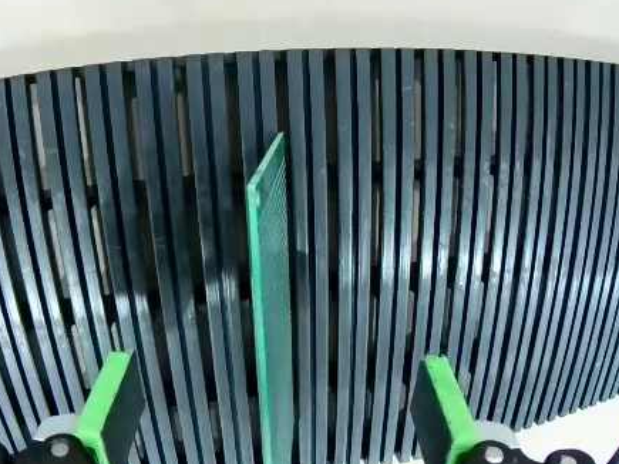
Question: In terms of depth, which comes first from the camera: the spot at column 111, row 47 or the spot at column 434, row 323?
Answer: The spot at column 111, row 47

